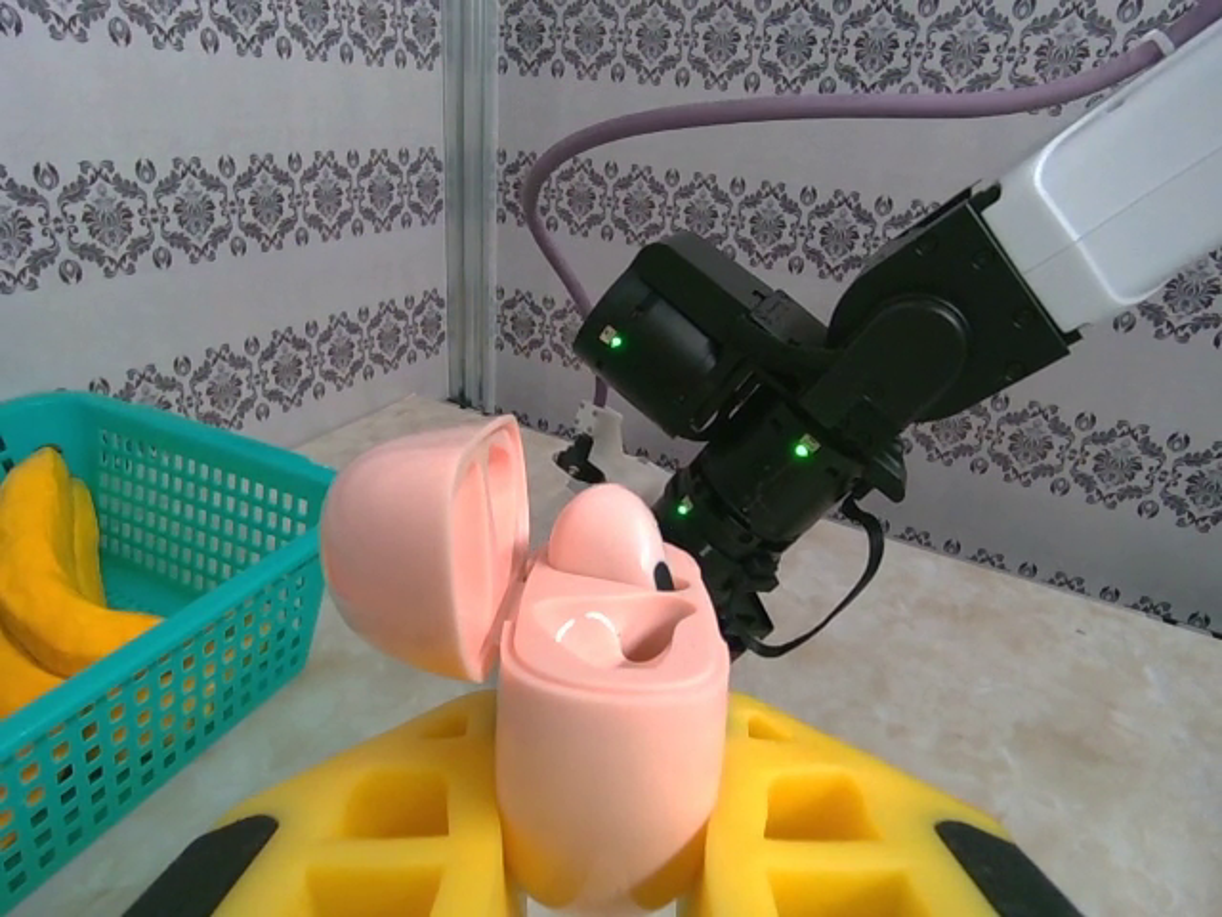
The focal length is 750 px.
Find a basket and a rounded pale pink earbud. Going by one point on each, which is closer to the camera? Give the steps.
Basket: pixel (210, 511), depth ≈ 42.7 cm
Rounded pale pink earbud: pixel (604, 535), depth ≈ 8.2 cm
Depths: 8.2 < 42.7
Closer: rounded pale pink earbud
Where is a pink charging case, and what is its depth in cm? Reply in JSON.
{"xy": [613, 686], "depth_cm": 5.8}
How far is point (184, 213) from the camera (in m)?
0.512
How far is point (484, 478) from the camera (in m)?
0.076
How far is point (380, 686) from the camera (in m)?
0.405
